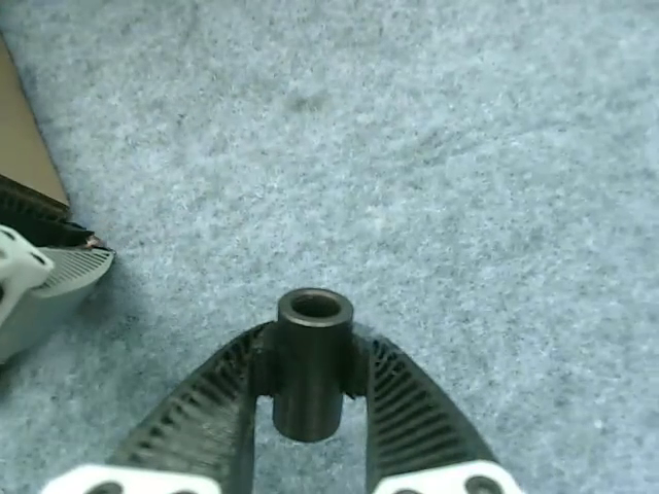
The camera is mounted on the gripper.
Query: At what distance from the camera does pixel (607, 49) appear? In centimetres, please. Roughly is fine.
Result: About 17 cm.
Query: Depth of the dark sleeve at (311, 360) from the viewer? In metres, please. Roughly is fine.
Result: About 0.11 m.
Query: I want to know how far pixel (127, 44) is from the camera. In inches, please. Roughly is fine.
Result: About 8 in.
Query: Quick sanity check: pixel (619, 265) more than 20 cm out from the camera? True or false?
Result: False.
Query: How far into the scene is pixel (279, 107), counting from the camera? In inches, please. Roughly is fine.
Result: About 7 in.
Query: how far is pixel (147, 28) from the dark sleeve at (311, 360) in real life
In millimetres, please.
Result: About 177 mm.
